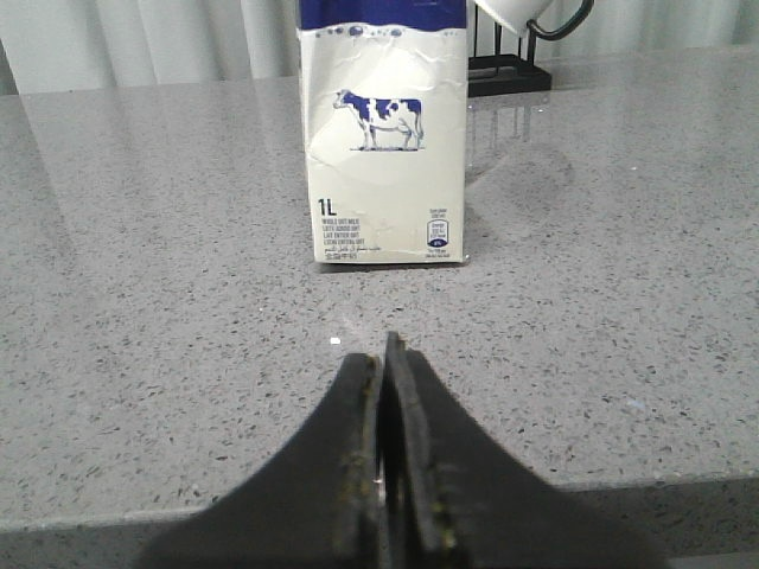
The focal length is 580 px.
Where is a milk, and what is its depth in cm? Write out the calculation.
Position in the image: (383, 62)
Opposite edges: (304, 131), (464, 131)
Apparent size = 464 - 304 = 160 px
Real size: about 7.1 cm
Distance from the camera = focal length * real size / apparent size = 580 * 7.1 / 160 = 25.7 cm
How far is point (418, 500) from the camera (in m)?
0.07
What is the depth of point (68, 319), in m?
0.27
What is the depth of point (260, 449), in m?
0.19
